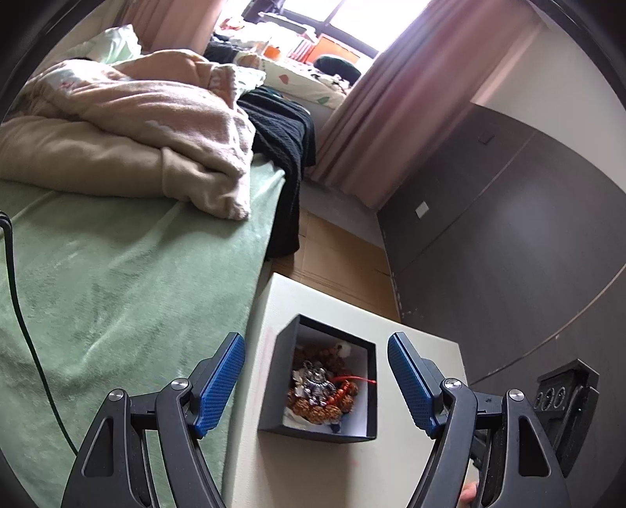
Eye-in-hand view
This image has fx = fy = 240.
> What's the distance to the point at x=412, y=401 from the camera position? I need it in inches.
3.2 in
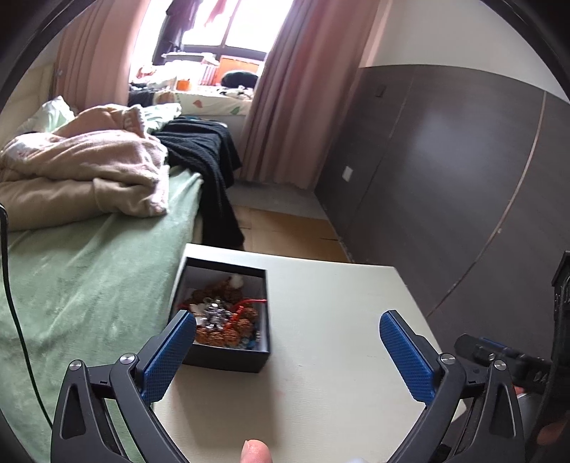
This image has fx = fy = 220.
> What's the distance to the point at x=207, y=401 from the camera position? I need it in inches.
6.8 in
